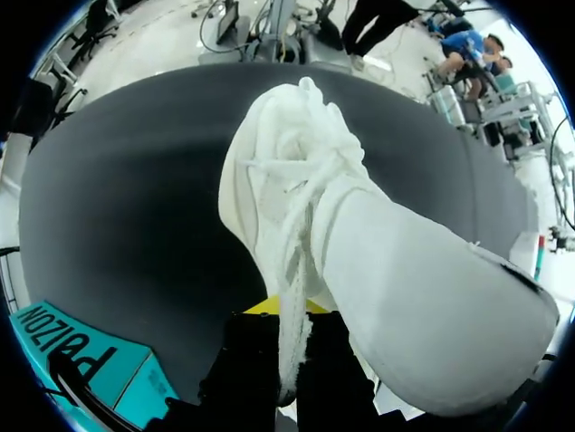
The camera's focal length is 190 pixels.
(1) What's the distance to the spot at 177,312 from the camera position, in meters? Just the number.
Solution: 0.172
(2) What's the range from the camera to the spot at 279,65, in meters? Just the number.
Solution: 0.202
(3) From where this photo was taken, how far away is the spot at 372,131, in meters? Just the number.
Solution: 0.218
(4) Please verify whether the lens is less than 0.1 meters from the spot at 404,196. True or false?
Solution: false
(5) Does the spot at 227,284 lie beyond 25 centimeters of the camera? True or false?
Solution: false
